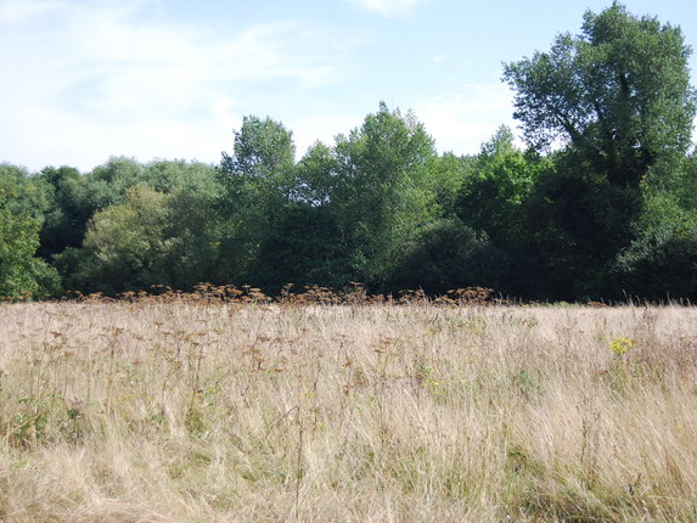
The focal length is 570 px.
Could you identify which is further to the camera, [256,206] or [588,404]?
[256,206]

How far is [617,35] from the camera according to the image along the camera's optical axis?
30968 mm

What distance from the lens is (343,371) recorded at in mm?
6227

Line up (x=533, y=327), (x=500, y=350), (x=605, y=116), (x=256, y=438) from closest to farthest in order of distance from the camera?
(x=256, y=438) → (x=500, y=350) → (x=533, y=327) → (x=605, y=116)

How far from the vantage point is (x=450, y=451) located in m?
4.21

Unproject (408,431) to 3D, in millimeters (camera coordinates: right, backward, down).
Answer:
(469, -4538, 1336)

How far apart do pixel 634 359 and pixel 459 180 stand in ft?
144

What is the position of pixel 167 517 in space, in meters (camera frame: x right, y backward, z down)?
(-1.08, -3.42, 1.53)

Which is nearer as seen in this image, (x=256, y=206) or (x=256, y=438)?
(x=256, y=438)

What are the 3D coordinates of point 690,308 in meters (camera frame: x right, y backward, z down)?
(7.09, -12.08, 0.97)

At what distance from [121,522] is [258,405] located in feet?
6.03

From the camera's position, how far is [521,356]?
6800 mm

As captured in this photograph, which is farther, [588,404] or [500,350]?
[500,350]

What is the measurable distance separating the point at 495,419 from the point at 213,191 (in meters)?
51.9

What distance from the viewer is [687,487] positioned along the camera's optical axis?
12.1 feet

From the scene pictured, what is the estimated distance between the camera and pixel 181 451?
4.53 meters

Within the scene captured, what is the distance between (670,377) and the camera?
5745 millimetres

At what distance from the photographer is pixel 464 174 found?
53038mm

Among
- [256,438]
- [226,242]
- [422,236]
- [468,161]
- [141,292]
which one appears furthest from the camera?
[468,161]

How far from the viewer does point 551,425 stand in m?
4.51

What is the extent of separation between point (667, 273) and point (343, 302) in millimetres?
22672

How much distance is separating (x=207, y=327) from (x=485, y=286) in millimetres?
27109

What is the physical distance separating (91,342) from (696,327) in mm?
8578
